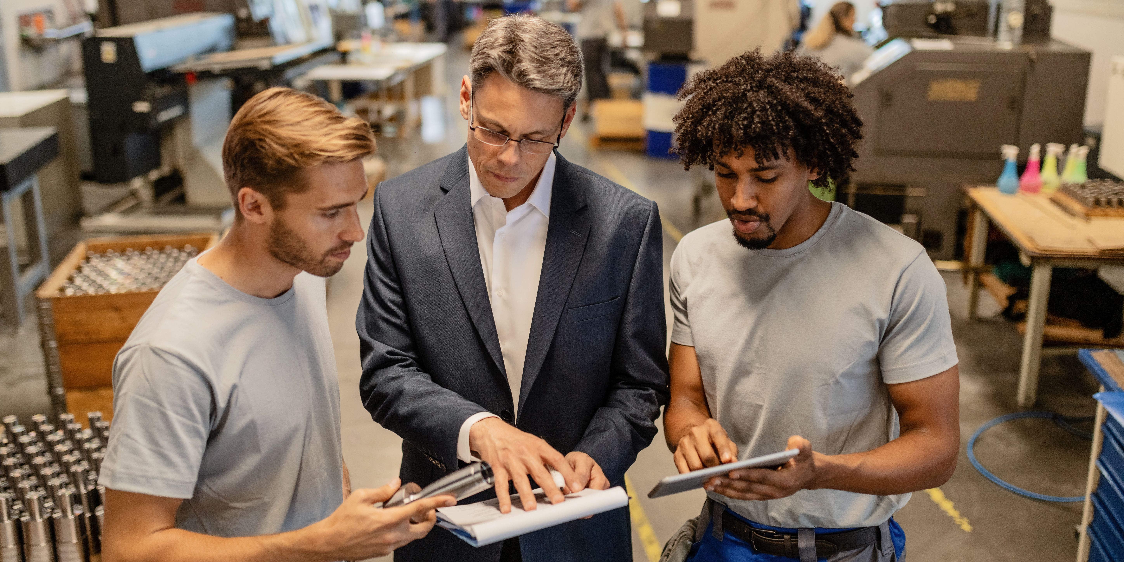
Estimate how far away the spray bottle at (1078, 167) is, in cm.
447.3
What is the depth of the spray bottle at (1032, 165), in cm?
455.1
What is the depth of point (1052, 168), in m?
4.578
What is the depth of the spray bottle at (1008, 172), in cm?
452.7
